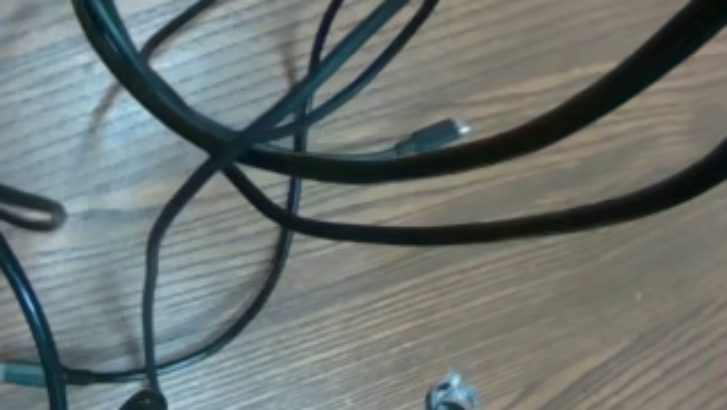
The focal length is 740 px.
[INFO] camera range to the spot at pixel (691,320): 47.3 cm.
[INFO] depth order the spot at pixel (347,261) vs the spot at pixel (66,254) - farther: The spot at pixel (347,261).
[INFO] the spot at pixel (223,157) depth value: 34.9 cm.
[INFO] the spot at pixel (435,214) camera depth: 40.3 cm.
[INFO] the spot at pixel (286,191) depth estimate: 36.9 cm.
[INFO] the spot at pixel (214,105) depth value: 35.5 cm.
